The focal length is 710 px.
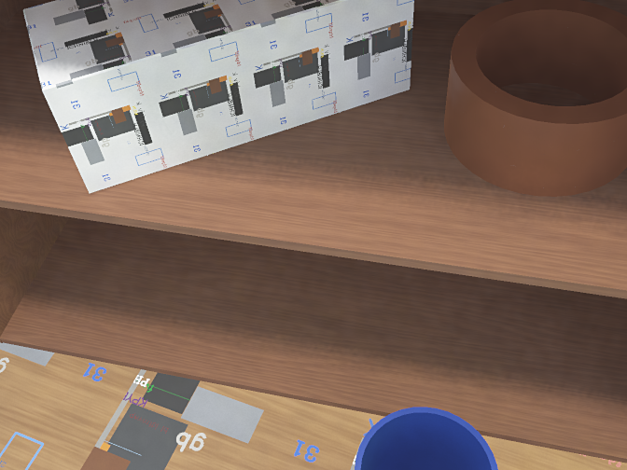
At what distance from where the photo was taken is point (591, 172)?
0.344m

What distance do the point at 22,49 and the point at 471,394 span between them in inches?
14.75

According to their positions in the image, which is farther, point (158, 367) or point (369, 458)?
point (158, 367)

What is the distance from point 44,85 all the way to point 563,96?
10.80 inches

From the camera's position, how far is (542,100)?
39.9 cm

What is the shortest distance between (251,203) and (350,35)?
101mm

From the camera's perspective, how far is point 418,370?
1.598 feet

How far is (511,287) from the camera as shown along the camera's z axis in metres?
0.525

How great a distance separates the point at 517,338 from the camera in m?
0.498

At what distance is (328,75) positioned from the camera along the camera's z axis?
38.0 cm

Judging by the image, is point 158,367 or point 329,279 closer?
point 158,367

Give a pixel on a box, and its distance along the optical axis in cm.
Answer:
(207, 73), 35.0 cm

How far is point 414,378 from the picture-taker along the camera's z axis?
48.4 cm

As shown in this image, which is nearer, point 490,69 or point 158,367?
point 490,69

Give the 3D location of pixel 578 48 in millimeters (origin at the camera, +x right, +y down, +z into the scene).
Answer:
(141, -100, 382)

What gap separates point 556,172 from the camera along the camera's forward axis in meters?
0.341

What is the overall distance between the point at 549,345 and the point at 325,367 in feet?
0.509

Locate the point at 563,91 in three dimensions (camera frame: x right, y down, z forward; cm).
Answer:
(14.0, -8.1, 40.3)
